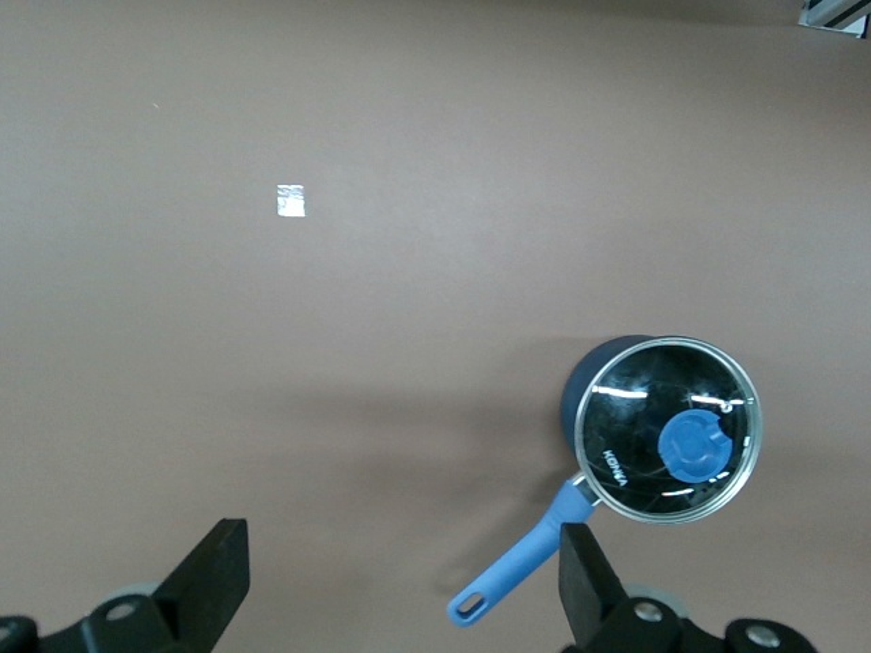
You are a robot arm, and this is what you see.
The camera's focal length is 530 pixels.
> move needed by the fingertips to reach the small white scrap seen at <291, 196>, gripper frame
Report lengths in cm.
13.9 left, 16.6 up, 37.9 forward
> Which way must you shift to be aligned with the blue knob: left or right?
right
> What's the forward offset of the blue knob from the fingertips along the tool axis, in cm?
26.3
